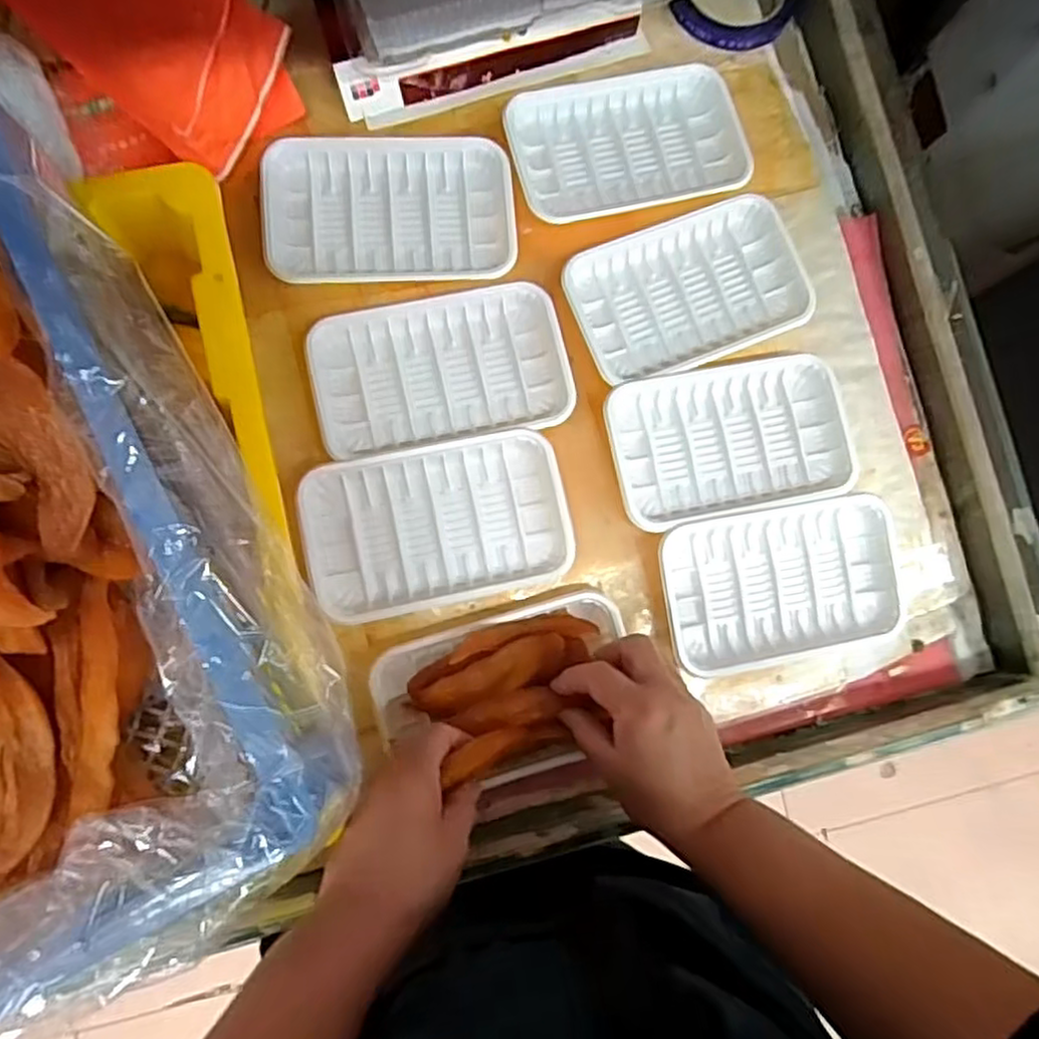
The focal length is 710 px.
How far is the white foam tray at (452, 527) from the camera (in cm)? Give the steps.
Opposite edges: (303, 553), (566, 499)
True size ~ 18.3 cm
Size in the image = sqrt((566 - 303)**2 + (553 - 499)**2) = 268 px
Distance = focal length * true size / size in the image = 710 * 18.3 / 268 = 48.5 cm
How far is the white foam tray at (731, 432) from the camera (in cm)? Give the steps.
Opposite edges: (615, 464), (845, 413)
True size ~ 16.8 cm
Size in the image = sqrt((845 - 615)**2 + (464 - 413)**2) = 236 px
Distance = focal length * true size / size in the image = 710 * 16.8 / 236 = 50.5 cm
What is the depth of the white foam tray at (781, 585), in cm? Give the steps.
Opposite edges: (667, 607), (896, 565)
True size ~ 16.3 cm
Size in the image = sqrt((896 - 667)**2 + (607 - 565)**2) = 233 px
Distance = focal length * true size / size in the image = 710 * 16.3 / 233 = 49.7 cm
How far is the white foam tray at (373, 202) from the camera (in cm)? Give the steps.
Opposite edges: (260, 212), (514, 207)
True size ~ 18.3 cm
Size in the image = sqrt((514 - 260)**2 + (212 - 207)**2) = 254 px
Distance = focal length * true size / size in the image = 710 * 18.3 / 254 = 51.2 cm
